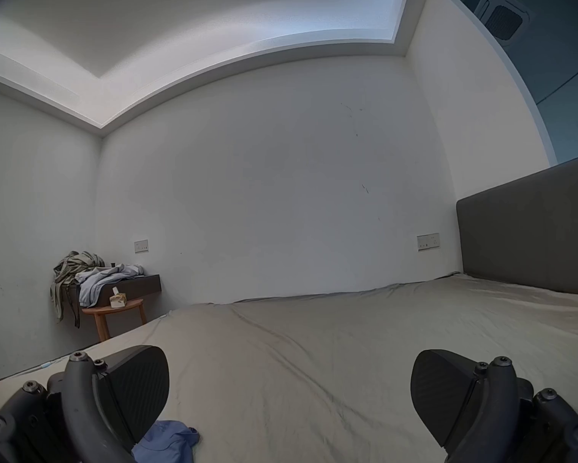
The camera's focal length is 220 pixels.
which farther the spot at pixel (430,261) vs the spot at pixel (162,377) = the spot at pixel (430,261)
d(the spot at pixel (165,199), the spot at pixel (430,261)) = 6.6 feet
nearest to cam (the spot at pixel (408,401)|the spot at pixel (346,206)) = the spot at pixel (408,401)
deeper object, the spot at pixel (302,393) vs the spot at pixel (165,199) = the spot at pixel (165,199)
